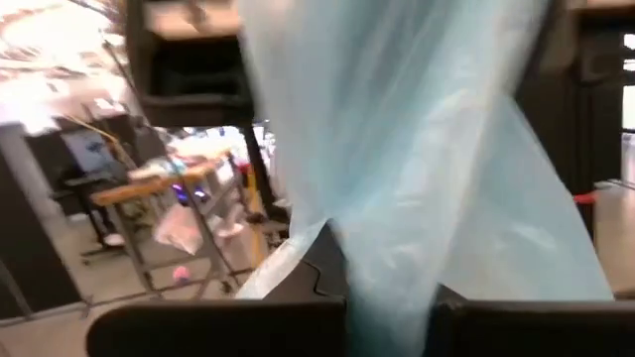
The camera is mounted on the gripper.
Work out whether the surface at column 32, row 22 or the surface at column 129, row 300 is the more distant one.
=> the surface at column 32, row 22
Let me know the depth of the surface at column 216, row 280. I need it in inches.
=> ~107.1 in
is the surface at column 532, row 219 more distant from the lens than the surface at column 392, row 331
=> yes
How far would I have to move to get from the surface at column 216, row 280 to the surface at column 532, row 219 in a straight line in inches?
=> ~114.5 in
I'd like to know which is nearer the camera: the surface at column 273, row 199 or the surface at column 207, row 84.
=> the surface at column 207, row 84
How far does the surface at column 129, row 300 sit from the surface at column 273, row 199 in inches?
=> ~97.3 in
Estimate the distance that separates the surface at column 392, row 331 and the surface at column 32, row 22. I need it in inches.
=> ~197.4 in
